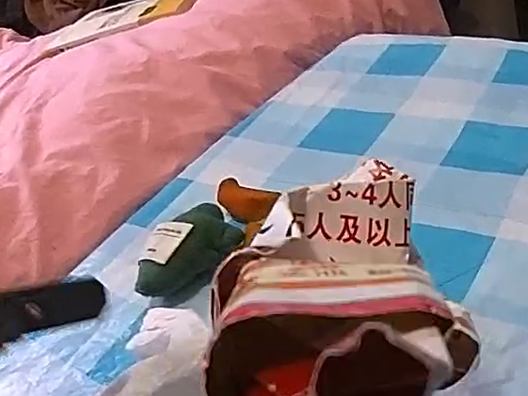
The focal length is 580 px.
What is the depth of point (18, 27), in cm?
104.8
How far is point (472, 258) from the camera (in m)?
0.291
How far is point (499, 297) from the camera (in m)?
0.266
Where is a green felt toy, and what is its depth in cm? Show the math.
Position in the image: (183, 248)
Endpoints: (140, 293), (222, 213)
Span in the image = √((222 - 140)² + (293 - 213)²) = 115 px
Physical span ≈ 6.8 cm
Distance from the camera = focal length · physical span / span in the image = 580 · 6.8 / 115 = 34.3 cm
